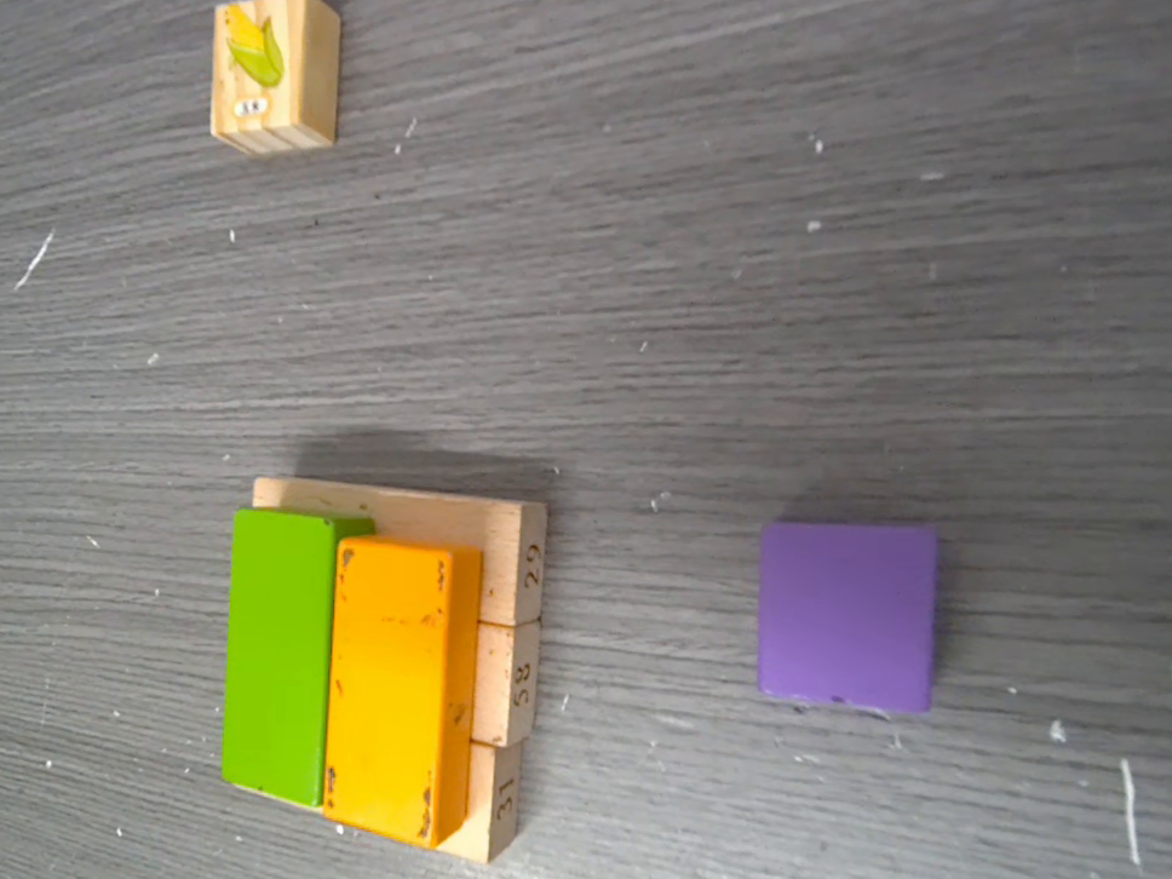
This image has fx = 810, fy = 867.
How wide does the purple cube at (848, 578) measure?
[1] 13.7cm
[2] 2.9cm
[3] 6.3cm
2
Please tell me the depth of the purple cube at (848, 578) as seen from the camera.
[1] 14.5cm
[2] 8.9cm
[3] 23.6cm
1
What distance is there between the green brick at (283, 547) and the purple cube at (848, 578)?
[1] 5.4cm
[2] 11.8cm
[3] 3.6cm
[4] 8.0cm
2
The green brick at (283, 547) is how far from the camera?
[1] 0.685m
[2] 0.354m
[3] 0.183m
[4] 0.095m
3
